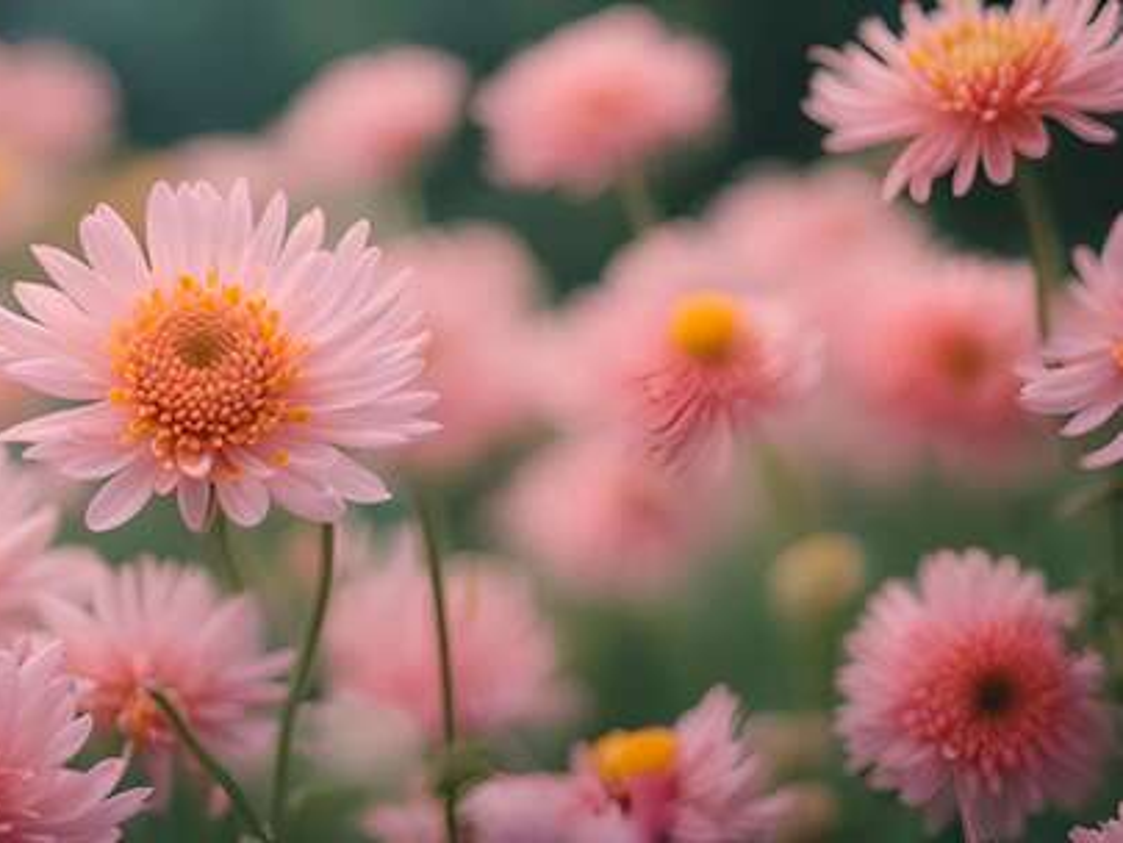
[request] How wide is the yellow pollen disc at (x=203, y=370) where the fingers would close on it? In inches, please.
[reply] About 0.9 in.
